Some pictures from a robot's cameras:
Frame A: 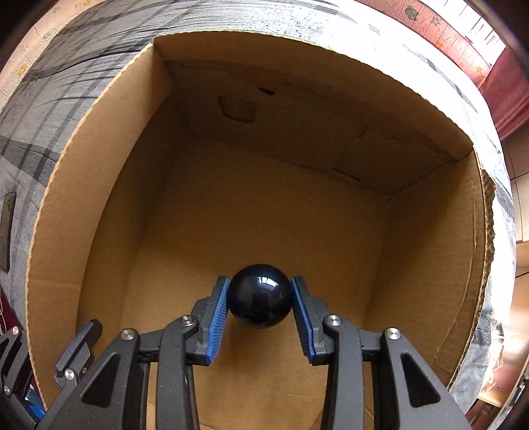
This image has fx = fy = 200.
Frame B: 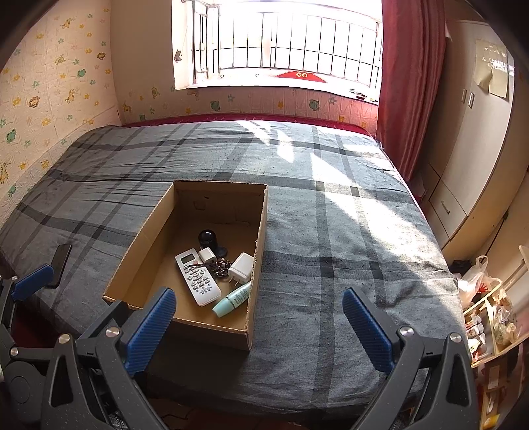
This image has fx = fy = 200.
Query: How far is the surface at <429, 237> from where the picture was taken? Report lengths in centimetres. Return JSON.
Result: {"value_cm": 43.7}
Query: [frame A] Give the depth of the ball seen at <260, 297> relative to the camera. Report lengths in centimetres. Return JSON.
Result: {"value_cm": 9.9}
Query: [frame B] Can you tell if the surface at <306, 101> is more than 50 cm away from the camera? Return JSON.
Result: {"value": true}
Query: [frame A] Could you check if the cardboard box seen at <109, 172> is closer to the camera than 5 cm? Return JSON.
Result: {"value": false}
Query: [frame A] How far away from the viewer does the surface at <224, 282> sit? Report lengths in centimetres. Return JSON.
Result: {"value_cm": 11.2}
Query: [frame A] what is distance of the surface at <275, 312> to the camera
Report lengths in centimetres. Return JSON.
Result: {"value_cm": 10.0}
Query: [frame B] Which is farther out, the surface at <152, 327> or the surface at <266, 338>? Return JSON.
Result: {"value": "surface at <266, 338>"}
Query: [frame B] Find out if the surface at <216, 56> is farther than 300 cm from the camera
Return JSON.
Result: {"value": false}
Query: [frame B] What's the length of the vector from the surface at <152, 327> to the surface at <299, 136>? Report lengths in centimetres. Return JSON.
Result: {"value_cm": 93.7}
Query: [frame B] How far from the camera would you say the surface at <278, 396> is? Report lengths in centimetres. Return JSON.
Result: {"value_cm": 23.0}
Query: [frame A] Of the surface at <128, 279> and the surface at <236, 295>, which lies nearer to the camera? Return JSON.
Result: {"value": "surface at <236, 295>"}
